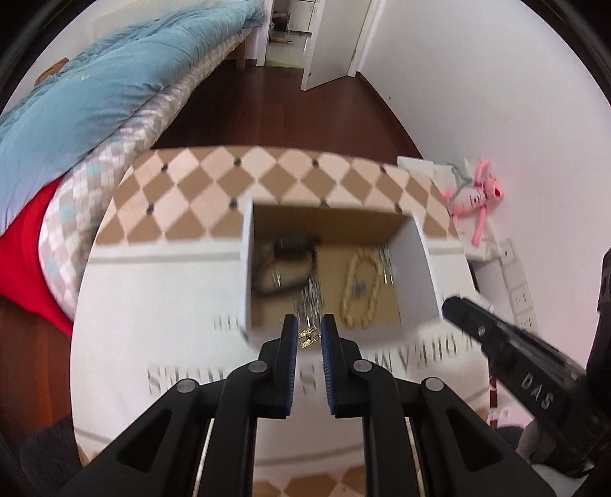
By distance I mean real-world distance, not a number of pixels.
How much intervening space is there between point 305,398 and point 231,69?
2.301m

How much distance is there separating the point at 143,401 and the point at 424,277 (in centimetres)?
32.2

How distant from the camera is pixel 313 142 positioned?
3.553 ft

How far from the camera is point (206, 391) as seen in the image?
0.211 ft

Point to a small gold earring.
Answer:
(309, 340)

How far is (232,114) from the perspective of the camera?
3.624 ft

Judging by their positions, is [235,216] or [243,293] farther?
[235,216]

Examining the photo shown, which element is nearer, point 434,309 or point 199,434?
point 199,434

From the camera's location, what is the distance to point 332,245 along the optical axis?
0.284 m

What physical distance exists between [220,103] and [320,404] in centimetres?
156.3

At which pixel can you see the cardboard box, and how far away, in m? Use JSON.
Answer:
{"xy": [424, 283], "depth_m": 0.218}

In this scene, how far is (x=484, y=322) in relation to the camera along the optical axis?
0.114m

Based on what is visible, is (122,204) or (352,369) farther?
(122,204)

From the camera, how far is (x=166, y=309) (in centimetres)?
21.5

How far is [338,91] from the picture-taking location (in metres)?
1.476

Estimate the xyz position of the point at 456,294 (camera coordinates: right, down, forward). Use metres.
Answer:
(0.218, 0.050, 0.290)

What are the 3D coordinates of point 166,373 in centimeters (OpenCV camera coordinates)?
(-14.2, 11.5, 18.6)

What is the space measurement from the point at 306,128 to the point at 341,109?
41.5 centimetres

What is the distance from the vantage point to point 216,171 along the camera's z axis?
31.0cm
